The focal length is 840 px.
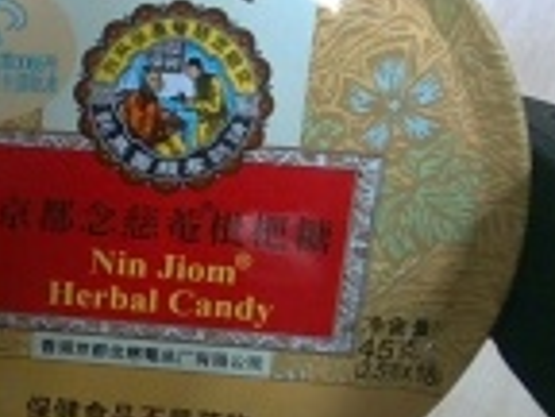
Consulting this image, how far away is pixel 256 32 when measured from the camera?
77 mm

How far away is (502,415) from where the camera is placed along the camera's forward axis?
0.297m

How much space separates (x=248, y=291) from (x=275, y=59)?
0.023 m

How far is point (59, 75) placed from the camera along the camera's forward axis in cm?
7.5

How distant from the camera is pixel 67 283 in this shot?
8.2 centimetres

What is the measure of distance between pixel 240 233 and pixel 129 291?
0.49 inches

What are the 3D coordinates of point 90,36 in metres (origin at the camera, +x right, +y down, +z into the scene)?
(-0.017, -0.016, 0.074)

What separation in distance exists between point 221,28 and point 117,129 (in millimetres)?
13

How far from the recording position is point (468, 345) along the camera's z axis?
9.3 centimetres

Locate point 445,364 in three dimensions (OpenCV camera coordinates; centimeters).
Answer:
(1.6, 1.5, 9.3)

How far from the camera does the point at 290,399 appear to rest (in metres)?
0.090

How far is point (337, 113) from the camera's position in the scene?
3.20 inches

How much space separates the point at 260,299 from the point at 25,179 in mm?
26

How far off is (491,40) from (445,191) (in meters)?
0.015

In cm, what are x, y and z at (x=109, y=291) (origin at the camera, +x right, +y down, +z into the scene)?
(-1.7, 0.8, 8.3)

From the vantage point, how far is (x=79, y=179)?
3.10 inches

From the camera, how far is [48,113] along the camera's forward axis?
0.076 metres
